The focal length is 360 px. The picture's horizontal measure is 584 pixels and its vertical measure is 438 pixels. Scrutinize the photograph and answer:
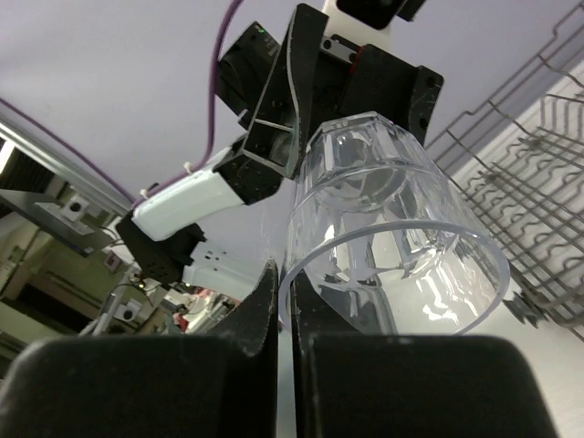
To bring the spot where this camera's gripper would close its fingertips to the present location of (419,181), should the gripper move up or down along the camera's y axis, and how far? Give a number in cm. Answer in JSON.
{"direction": "up", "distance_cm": 3.4}

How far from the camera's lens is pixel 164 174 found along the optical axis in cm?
80.6

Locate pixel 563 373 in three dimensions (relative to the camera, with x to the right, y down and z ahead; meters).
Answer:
(0.276, 0.155, 0.357)

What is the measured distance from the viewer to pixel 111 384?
3.2 centimetres

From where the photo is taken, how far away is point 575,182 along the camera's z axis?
18.82 inches

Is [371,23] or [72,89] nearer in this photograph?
[371,23]

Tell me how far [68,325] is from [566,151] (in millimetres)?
5305

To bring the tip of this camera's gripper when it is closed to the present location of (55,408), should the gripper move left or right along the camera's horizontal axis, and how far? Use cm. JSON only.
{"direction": "left", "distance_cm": 1.8}

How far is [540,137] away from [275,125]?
557 millimetres

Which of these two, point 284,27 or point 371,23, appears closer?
point 371,23

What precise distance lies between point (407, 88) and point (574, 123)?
1.543ft

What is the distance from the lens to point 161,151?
78.1 centimetres

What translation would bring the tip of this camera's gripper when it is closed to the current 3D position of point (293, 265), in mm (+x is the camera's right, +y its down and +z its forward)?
(3, -6, -30)

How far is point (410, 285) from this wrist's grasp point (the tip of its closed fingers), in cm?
5.5

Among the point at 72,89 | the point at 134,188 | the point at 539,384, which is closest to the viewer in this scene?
the point at 539,384

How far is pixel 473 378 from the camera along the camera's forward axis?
32 mm

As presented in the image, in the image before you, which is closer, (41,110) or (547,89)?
(547,89)

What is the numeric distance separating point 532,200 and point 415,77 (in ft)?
1.286

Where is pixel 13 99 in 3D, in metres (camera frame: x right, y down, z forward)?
(-0.585, -0.255, 0.744)

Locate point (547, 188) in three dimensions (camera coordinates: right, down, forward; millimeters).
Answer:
(371, -45, 509)

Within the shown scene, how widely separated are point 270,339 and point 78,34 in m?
0.824

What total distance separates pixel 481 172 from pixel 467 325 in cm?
59.7

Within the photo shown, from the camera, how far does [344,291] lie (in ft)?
0.531

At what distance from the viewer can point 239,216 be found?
2.799 ft

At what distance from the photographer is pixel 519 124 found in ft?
2.127

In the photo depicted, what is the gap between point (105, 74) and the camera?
0.712 m

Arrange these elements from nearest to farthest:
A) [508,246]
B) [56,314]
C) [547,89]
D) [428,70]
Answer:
[428,70] < [508,246] < [547,89] < [56,314]
